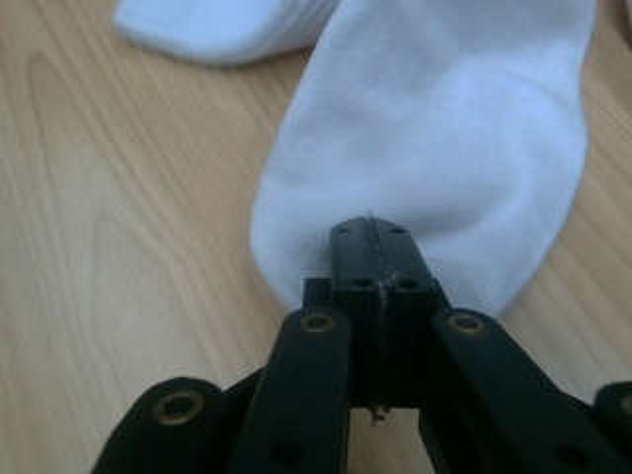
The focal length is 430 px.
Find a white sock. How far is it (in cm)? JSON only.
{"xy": [433, 135], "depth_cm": 11.9}
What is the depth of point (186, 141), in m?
0.124
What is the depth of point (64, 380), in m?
0.103
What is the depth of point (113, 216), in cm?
11.6
